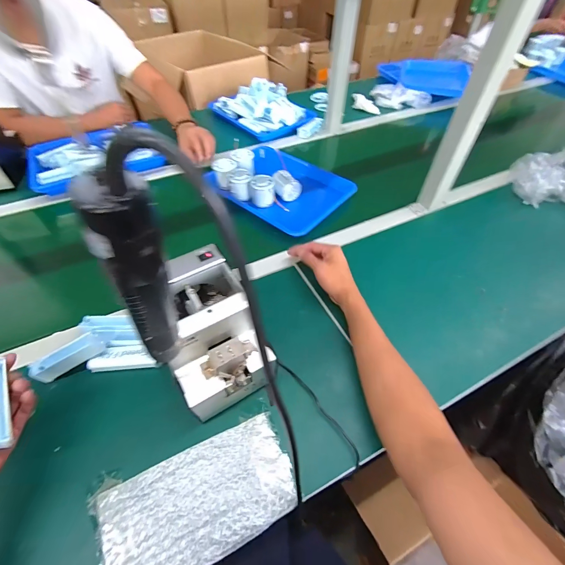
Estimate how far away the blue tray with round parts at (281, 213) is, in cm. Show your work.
Opposite edges: (207, 172), (320, 223)
Physical size ≈ 30.8 cm
Apparent size = √((320 − 207)² + (223 − 172)²) = 124 px
Focal length ≈ 300 px
Distance = focal length × physical size / apparent size = 300 × 30.8 / 124 = 74.5 cm
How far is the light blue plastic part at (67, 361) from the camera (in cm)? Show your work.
Opposite edges: (31, 378), (100, 339)
Physical size ≈ 11.9 cm
Apparent size = √((100 − 31)² + (378 − 339)²) = 79 px
Distance = focal length × physical size / apparent size = 300 × 11.9 / 79 = 45.2 cm
